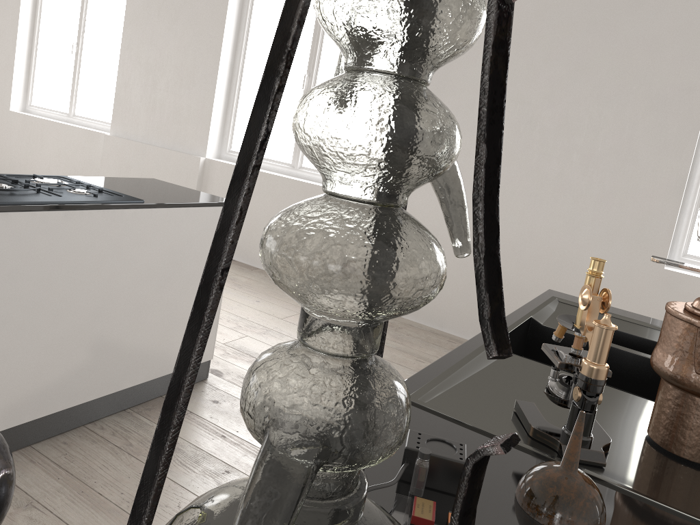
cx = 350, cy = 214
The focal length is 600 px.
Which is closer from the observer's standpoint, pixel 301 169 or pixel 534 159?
pixel 534 159

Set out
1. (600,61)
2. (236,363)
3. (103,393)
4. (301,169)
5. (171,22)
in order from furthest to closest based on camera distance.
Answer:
1. (171,22)
2. (301,169)
3. (600,61)
4. (236,363)
5. (103,393)

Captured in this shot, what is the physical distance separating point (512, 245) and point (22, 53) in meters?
6.08

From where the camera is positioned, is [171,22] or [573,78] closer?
[573,78]

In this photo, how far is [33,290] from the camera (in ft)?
6.68

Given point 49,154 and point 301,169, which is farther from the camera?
point 49,154

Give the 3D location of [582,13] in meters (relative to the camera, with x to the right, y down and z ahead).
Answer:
(1.49, -1.29, 3.89)

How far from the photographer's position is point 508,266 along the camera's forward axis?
13.7ft

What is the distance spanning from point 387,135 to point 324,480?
193 mm

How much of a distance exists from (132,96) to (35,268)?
4.35 m

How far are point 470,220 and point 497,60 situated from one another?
4091 mm

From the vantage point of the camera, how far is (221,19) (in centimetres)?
540

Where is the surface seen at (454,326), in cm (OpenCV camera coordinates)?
(76, 81, 438)

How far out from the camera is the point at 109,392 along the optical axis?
2.42 m

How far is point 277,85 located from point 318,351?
5.7 inches

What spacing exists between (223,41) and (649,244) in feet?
12.6

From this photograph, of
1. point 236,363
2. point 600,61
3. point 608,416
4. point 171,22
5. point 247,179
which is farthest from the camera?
point 171,22

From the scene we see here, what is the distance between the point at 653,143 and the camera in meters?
3.71

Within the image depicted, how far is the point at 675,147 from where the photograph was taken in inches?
143

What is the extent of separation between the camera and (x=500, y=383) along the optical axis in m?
1.17

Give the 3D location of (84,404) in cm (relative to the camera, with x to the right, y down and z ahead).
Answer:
(-103, 74, 234)

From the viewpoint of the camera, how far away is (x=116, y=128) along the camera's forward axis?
614 centimetres

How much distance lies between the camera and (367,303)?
299mm
